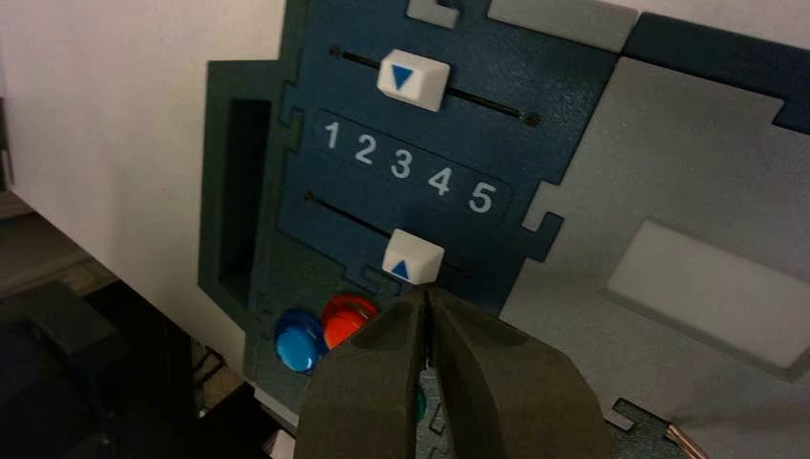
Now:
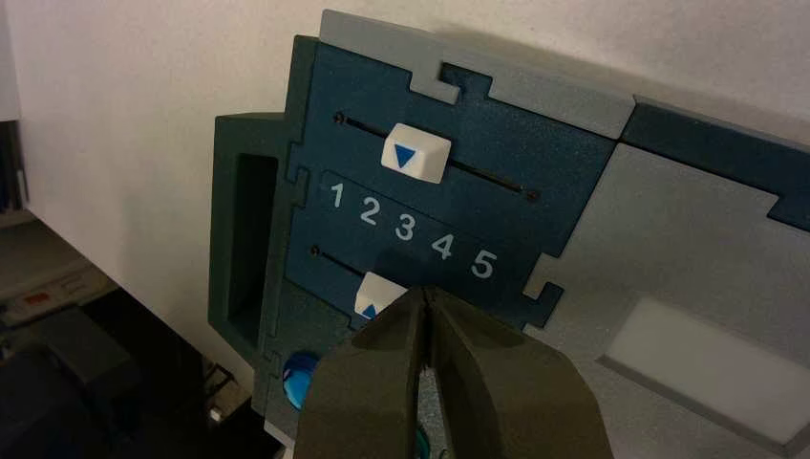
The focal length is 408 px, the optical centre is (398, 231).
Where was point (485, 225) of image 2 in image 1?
[484, 155]
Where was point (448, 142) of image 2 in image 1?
[446, 68]
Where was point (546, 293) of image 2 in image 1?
[546, 223]
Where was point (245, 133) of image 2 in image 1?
[237, 77]
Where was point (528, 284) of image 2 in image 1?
[528, 216]
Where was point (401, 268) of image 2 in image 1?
[398, 209]
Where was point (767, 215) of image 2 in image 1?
[772, 122]
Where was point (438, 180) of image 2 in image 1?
[436, 108]
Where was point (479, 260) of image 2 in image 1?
[477, 193]
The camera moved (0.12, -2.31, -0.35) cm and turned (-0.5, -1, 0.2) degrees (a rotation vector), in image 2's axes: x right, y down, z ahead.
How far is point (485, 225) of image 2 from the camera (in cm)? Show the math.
In image 1: (484, 155)
Lens distortion: small
With the camera's turn undone = (484, 155) rotated by (0.5, 1, -0.2) degrees = (491, 151)
Disparity in y = 151 - 225 = -74 px
Pixels from centre = 151 - 231 = -80 px
Depth = (focal length · move down - pixels from centre · move ahead) / disparity = (408 · (-2.31) - (-80) · (-0.35)) / (-74) = (-942.48 - 28) / (-74) = -970.48 / (-74) = 13.1 cm
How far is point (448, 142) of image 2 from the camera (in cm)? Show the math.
In image 1: (446, 68)
Lens distortion: small
With the camera's turn undone = (446, 68) rotated by (0.5, 1, -0.2) degrees = (453, 63)
Disparity in y = 63 - 142 = -79 px
Pixels from centre = 63 - 231 = -168 px
Depth = (focal length · move down - pixels from centre · move ahead) / disparity = (408 · (-2.31) - (-168) · (-0.35)) / (-79) = (-942.48 - 58.8) / (-79) = -1001.28 / (-79) = 12.7 cm
